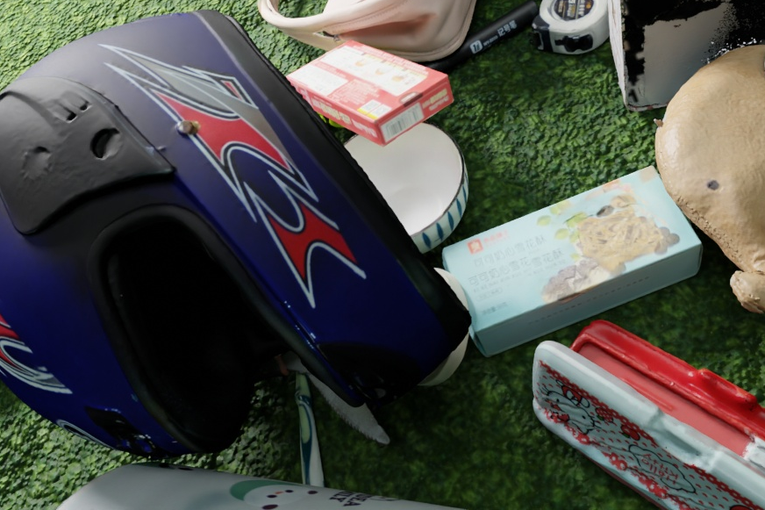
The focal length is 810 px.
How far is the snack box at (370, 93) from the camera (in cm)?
68.1
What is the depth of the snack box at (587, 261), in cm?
59.1
